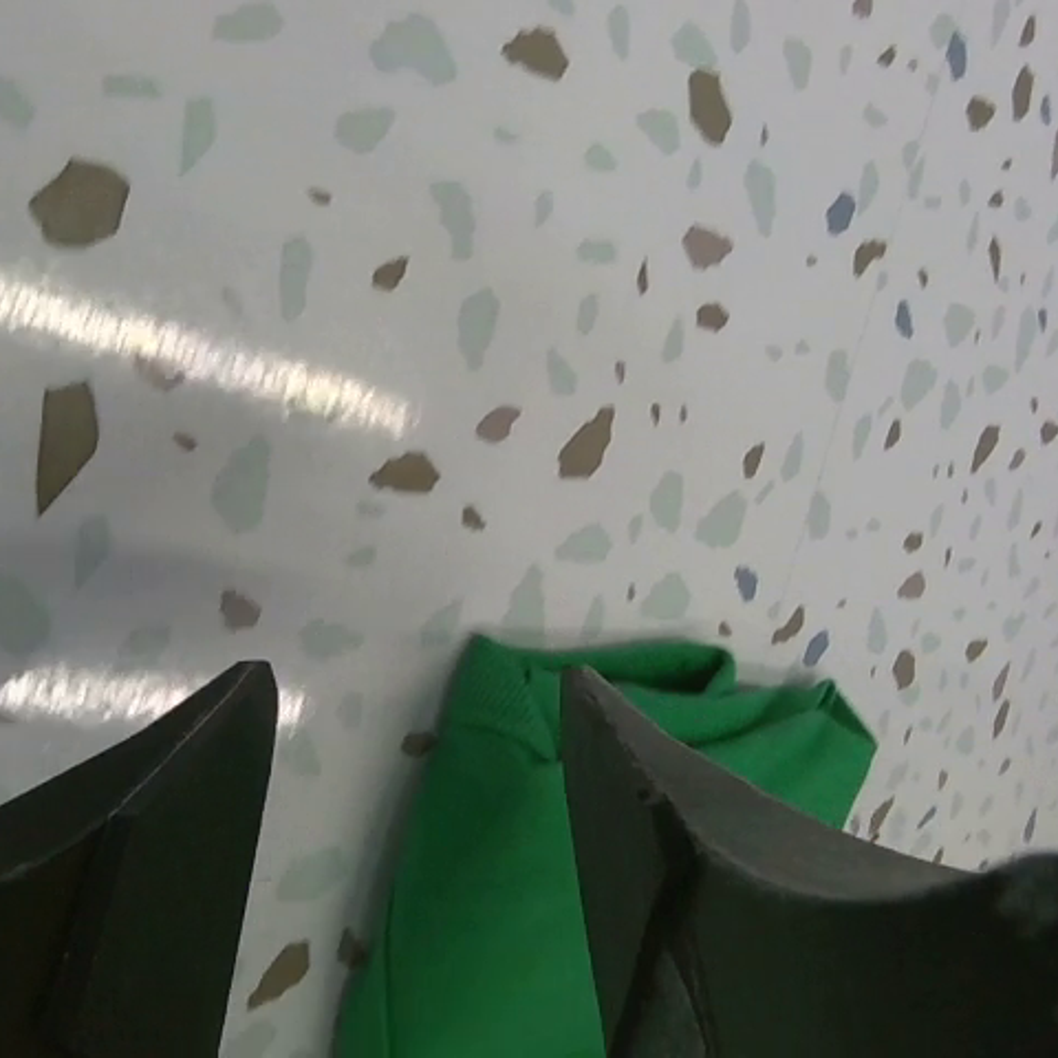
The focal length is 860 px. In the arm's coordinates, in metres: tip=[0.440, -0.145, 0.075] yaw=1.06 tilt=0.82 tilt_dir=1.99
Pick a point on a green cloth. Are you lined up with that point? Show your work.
Green cloth: pixel (474, 970)
Spot straight below the gripper: (277, 591)
Error right in the image ≈ 0.037 m
Error up in the image ≈ -0.099 m
Image right, in the arm's axes = (cos(yaw), sin(yaw)) = (cos(1.06), sin(1.06)) = (0.489, 0.872)
Image up, in the arm's axes = (-sin(yaw), cos(yaw)) = (-0.872, 0.489)
Move = error right × image right + error up × image up = 0.037 × (0.489, 0.872) + (-0.099) × (-0.872, 0.489) = (0.104, -0.016) m
Goal = tip + move = (0.440, -0.145) + (0.104, -0.016) = (0.544, -0.161) m
Length of the move = √(0.104² + (-0.016)²) = 0.105 m
Lined up (within 0.02 m)? 0.105 ≥ 0.02, so no
